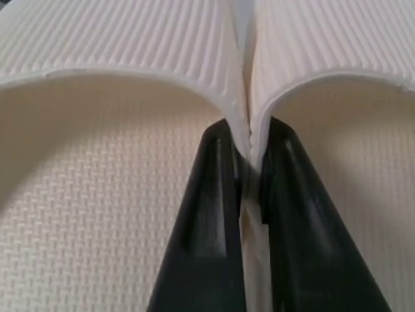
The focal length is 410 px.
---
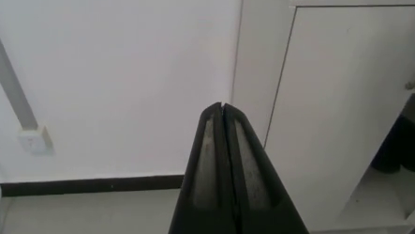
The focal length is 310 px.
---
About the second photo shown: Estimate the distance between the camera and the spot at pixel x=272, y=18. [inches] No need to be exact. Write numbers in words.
nineteen inches
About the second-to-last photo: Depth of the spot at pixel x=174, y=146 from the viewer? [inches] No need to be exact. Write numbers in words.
nine inches
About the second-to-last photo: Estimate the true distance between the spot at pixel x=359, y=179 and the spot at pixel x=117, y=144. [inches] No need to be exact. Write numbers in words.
five inches
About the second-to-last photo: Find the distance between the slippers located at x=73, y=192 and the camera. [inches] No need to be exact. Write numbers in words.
eight inches
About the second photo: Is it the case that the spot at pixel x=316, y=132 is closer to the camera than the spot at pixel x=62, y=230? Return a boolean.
true
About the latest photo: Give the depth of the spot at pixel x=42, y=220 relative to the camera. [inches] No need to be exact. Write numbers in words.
thirty-nine inches
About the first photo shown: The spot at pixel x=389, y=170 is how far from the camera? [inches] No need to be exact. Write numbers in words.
eight inches
